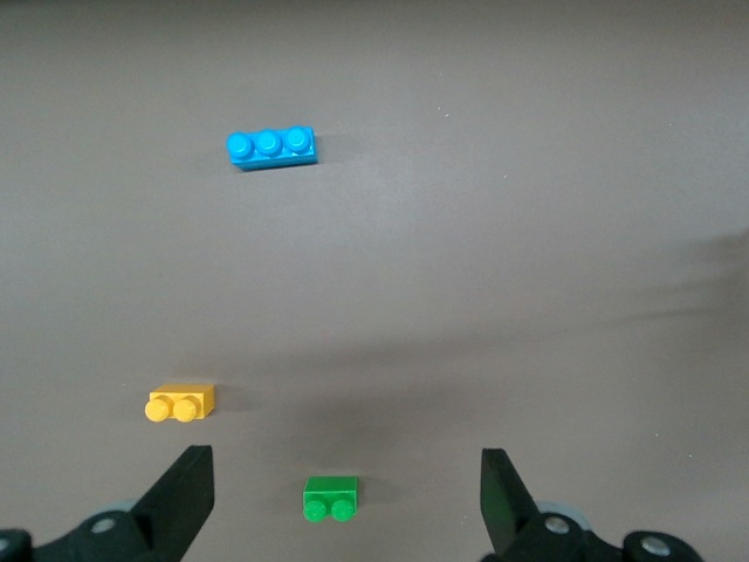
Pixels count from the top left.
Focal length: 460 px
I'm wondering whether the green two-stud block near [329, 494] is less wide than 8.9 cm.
yes
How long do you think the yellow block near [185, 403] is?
7.3 cm
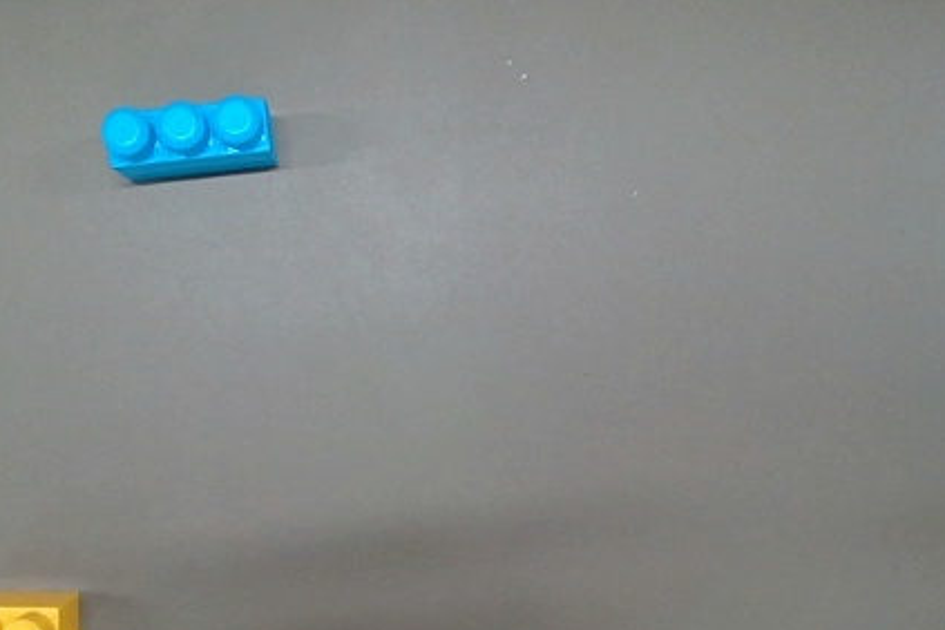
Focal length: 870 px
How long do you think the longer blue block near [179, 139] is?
9.4 cm
